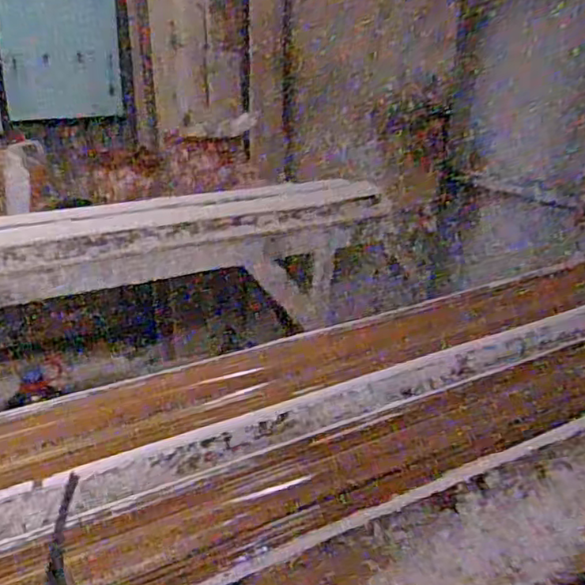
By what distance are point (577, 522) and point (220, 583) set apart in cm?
37.8

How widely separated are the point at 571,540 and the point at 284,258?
53.66 inches

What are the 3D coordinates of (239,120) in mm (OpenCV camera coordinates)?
(-211, -625, 2391)

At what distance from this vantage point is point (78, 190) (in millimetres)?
1879

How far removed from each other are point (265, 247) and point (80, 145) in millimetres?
646

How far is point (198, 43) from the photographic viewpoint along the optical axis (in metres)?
2.430

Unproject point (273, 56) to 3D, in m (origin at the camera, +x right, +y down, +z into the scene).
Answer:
(-0.091, -0.877, 2.491)

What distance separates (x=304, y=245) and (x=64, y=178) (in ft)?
2.493

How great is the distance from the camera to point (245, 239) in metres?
1.891

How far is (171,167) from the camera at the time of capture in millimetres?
2173

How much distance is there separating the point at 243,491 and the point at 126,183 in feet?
4.839

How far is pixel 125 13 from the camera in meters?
2.456

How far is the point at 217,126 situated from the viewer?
7.868ft

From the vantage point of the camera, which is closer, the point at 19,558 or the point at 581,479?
the point at 19,558

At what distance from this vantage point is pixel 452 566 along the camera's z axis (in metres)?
0.592

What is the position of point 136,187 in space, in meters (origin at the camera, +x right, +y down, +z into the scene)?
(-0.488, -0.318, 1.915)

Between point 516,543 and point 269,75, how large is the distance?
7.092 feet

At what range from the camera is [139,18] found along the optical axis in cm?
246.2

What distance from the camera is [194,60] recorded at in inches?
96.70
